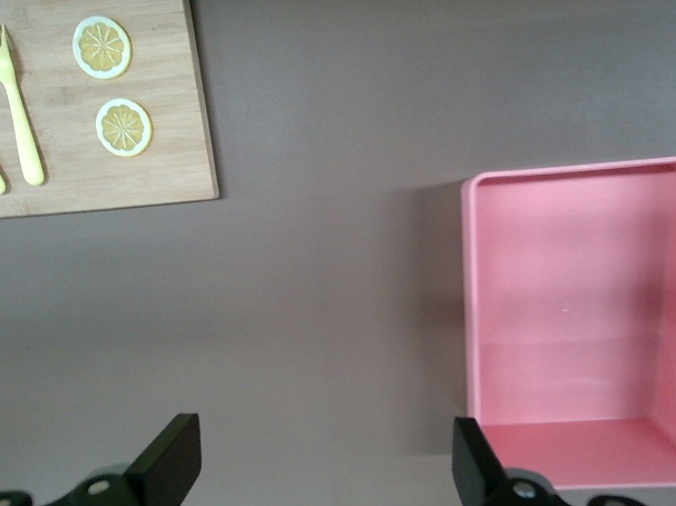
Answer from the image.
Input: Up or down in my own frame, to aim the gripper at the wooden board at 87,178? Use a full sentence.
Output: To aim directly at the wooden board at 87,178, the end effector must shift, in its own frame, up.
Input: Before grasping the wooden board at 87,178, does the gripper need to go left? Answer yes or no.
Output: yes
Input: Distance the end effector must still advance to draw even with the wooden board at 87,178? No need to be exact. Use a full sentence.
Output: Moving straight along its axis, the tool tip reaches the level of the wooden board at 87,178 after 0.32 metres.
